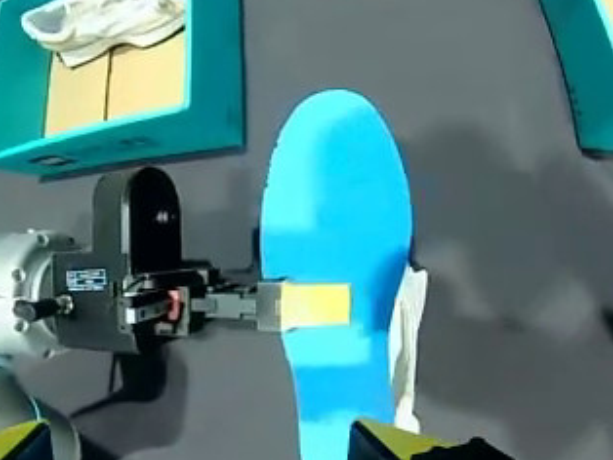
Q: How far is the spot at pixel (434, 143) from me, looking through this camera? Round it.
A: 0.44 metres.
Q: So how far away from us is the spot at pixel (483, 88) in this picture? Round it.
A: 0.43 metres.
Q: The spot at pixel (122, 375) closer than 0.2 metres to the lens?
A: No.
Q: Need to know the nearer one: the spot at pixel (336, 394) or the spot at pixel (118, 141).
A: The spot at pixel (336, 394).
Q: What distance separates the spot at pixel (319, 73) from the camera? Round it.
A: 0.48 metres.
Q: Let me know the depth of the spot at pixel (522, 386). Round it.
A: 0.40 metres.
